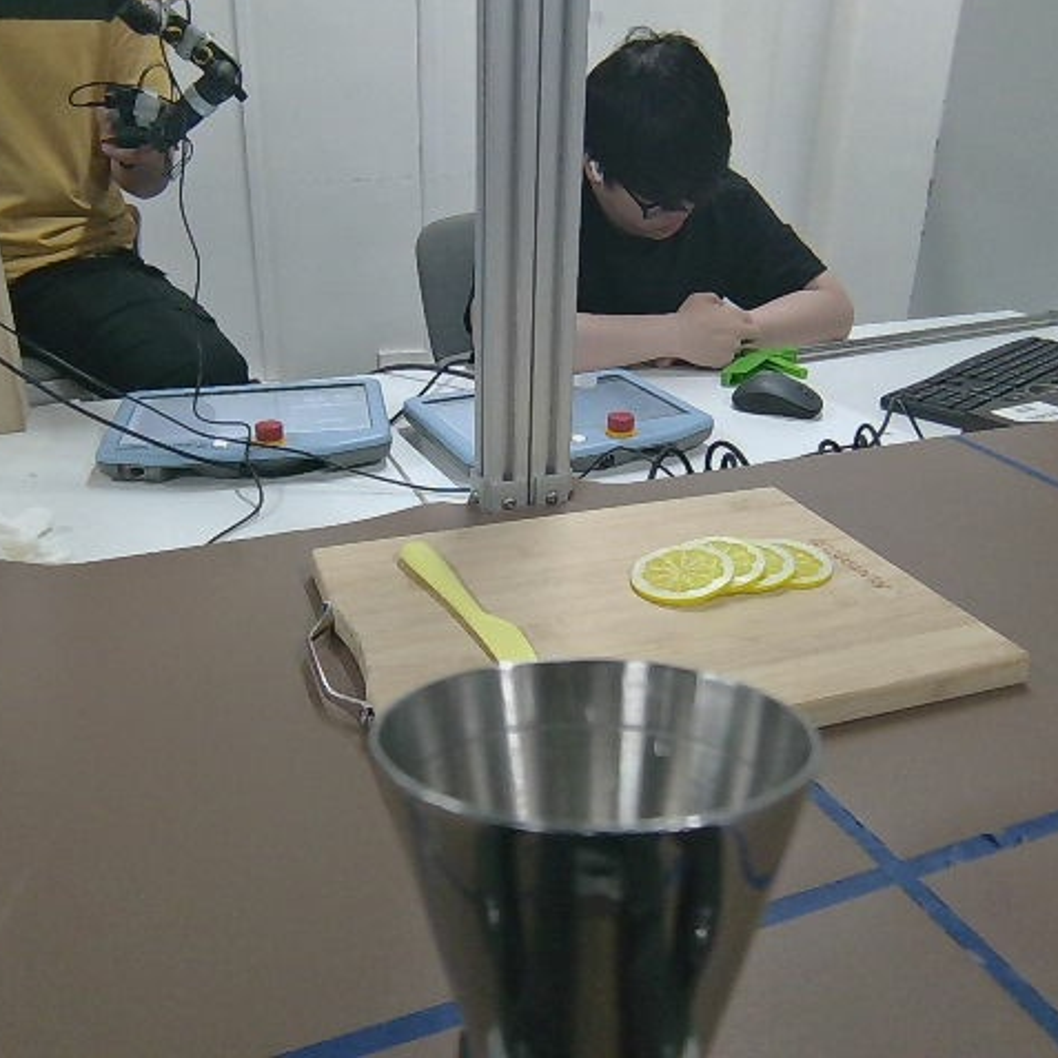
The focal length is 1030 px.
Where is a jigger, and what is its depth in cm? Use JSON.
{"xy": [555, 775], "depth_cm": 13.6}
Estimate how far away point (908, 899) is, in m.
0.396
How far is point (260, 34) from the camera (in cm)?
226.7
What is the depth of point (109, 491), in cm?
101.3
